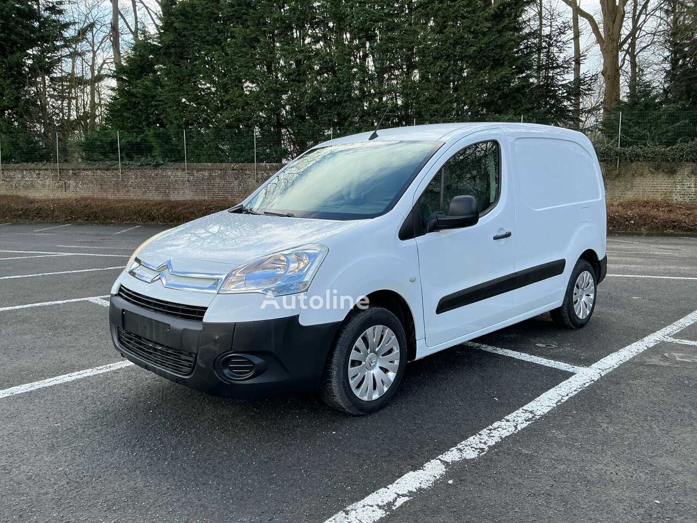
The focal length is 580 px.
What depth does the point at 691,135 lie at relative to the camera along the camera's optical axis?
2003 cm

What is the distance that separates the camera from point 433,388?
167 inches

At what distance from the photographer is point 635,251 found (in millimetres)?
11867

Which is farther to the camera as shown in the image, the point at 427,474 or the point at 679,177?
the point at 679,177

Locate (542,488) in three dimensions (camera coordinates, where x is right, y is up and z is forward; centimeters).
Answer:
(97, -113, 290)

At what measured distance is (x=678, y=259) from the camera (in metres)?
10.6

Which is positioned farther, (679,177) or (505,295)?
(679,177)

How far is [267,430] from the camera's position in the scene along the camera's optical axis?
358cm

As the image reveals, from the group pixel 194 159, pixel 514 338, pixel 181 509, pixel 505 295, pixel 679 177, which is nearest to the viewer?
pixel 181 509

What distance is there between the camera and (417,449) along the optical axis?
333cm

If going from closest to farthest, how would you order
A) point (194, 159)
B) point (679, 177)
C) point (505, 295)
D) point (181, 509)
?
point (181, 509) → point (505, 295) → point (679, 177) → point (194, 159)

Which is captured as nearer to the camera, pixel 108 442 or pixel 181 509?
pixel 181 509

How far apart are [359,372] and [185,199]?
21.7 meters

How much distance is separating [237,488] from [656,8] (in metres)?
29.3

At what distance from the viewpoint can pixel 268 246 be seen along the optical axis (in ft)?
11.6

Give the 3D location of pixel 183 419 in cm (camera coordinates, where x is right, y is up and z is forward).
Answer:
(-106, -101, 373)

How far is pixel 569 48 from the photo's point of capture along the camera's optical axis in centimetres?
2308

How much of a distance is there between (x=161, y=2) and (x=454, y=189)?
85.2ft

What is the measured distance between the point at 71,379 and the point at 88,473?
1.54 meters

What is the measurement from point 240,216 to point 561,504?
9.41 ft

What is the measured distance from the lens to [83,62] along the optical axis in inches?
1223

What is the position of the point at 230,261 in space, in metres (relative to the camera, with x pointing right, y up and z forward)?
(-0.70, 0.00, 3.42)

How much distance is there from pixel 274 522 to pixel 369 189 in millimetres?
2366
